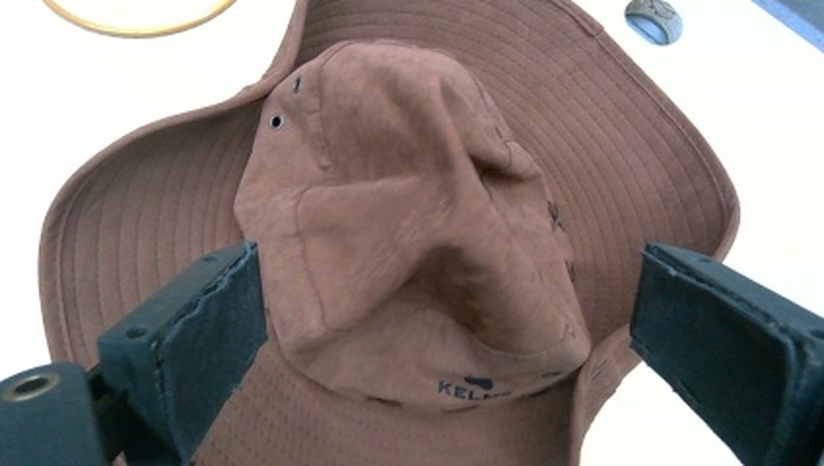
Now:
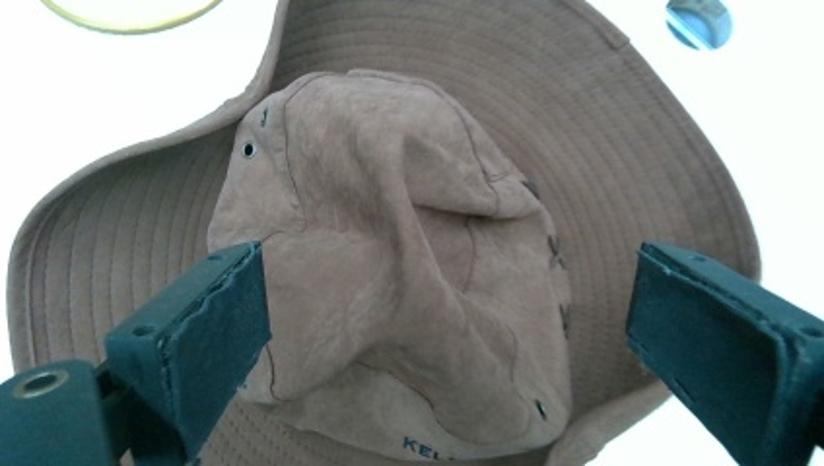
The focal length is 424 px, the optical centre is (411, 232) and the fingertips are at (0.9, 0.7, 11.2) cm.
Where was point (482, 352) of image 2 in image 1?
[524, 260]
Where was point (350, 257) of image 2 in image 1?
[393, 192]
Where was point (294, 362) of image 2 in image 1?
[345, 292]
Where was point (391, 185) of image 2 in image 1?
[435, 115]
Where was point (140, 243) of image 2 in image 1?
[164, 222]
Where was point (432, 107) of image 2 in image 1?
[453, 66]
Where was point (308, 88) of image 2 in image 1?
[341, 52]
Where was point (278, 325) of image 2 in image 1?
[323, 266]
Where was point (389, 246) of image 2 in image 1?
[433, 172]
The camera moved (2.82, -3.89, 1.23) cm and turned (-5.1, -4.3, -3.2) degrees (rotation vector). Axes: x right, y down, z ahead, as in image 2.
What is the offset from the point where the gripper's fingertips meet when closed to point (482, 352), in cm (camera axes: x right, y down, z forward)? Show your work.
Same point in image 1: (524, 260)
Lens distortion: small
Corrected for the turn = (524, 260) rotated by (5.1, 4.3, 3.2) degrees = (558, 230)
Disparity in y = 230 - 352 = -122 px
Pixels from centre = 230 - 232 = -2 px
Depth = (focal length * move down - pixels from centre * move ahead) / disparity = (424 * (-3.89) - (-2) * 1.23) / (-122) = (-1649.36 - (-2.46)) / (-122) = -1646.9 / (-122) = 13.5 cm
Right of the camera = (x - centre x) * depth / focal length = (482 - 411) * 13.5 / 424 = 2.3 cm
Down from the camera = (y - centre y) * depth / focal length = (352 - 232) * 13.5 / 424 = 3.8 cm
Offset = (right, down, depth) - fingertips = (2.3, 3.8, 13.5) - (0.9, 0.7, 11.2) = (1.4, 3.1, 2.3) cm
Is that point where the fingertips would close? no
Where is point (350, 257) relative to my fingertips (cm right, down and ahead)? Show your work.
Same point in image 1: (393, 192)
Lens distortion: small
Corrected for the turn = (393, 192) rotated by (5.1, 4.3, 3.2) degrees = (428, 153)
Disparity in y = 153 - 257 = -104 px
Pixels from centre = 153 - 232 = -79 px
Depth = (focal length * move down - pixels from centre * move ahead) / disparity = (424 * (-3.89) - (-79) * 1.23) / (-104) = (-1649.36 - (-97.17)) / (-104) = -1552.19 / (-104) = 14.9 cm
Right of the camera = (x - centre x) * depth / focal length = (350 - 411) * 14.9 / 424 = -2.1 cm
Down from the camera = (y - centre y) * depth / focal length = (257 - 232) * 14.9 / 424 = 0.9 cm
Offset = (right, down, depth) - fingertips = (-2.1, 0.9, 14.9) - (0.9, 0.7, 11.2) = (-3.0, 0.2, 3.7) cm
Is that point where the fingertips would close? no
